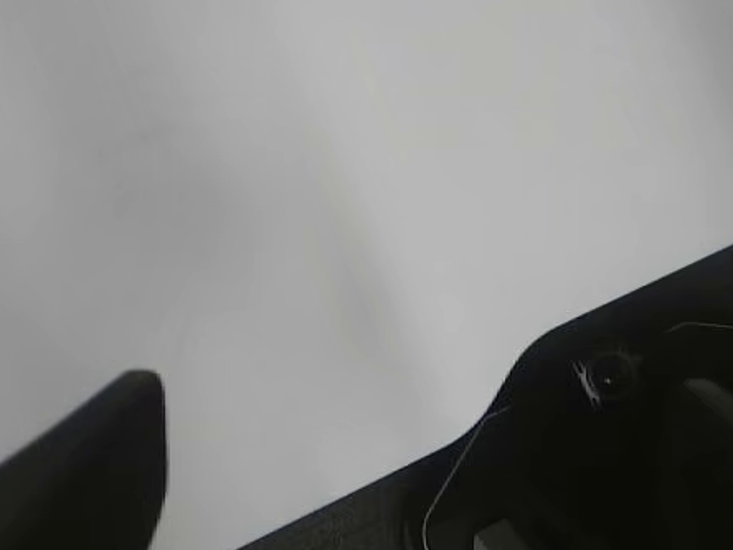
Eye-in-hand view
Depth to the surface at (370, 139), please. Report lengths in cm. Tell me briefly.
The camera sees the surface at (370, 139) at a depth of 36.5 cm.
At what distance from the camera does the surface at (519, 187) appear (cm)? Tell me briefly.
The range from the camera to the surface at (519, 187) is 36.2 cm.
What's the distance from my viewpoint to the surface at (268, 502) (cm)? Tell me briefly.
Along the camera's viewing axis, the surface at (268, 502) is 34.8 cm out.
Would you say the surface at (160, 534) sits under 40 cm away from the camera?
Yes
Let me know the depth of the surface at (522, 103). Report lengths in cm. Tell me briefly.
In this image, the depth of the surface at (522, 103) is roughly 36.6 cm.
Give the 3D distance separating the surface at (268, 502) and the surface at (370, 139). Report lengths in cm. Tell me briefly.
Going straight from the surface at (268, 502) to the surface at (370, 139) covers 16.1 cm.
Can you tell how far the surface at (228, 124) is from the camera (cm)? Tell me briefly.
The distance from the camera to the surface at (228, 124) is 36.6 cm.
